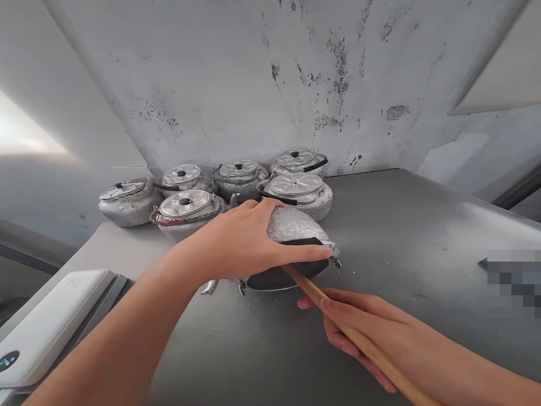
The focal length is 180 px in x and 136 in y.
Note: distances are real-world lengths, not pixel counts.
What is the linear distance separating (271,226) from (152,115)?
466 millimetres

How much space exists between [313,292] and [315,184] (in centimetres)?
23.4

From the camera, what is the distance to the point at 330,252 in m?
0.188

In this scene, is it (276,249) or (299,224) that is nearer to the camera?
(276,249)

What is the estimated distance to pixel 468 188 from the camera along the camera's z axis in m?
0.708

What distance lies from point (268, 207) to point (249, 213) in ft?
0.103

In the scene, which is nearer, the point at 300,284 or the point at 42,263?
the point at 300,284

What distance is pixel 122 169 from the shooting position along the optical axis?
23.28 inches

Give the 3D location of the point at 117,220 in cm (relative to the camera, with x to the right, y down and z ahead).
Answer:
(-36.9, 5.5, 41.1)

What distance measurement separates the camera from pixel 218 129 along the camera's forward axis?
1.517 ft

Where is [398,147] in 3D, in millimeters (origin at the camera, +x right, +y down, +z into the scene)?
(381, -221, 590)

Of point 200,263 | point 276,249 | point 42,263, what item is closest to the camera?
point 200,263

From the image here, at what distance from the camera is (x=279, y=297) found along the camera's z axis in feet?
0.878

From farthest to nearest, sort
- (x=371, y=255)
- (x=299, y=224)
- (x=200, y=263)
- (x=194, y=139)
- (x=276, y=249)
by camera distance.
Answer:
(x=194, y=139) > (x=371, y=255) > (x=299, y=224) > (x=276, y=249) > (x=200, y=263)

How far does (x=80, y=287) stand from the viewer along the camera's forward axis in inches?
9.36

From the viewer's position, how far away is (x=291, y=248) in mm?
168

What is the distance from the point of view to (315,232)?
21.9cm

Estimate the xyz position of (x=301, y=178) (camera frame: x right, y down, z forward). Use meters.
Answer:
(0.062, -0.067, 0.378)

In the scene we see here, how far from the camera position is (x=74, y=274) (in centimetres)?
26.1

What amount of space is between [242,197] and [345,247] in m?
0.260

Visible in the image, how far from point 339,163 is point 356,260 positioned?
1.405 ft

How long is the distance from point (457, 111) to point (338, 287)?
2.162 ft

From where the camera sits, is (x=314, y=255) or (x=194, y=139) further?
(x=194, y=139)
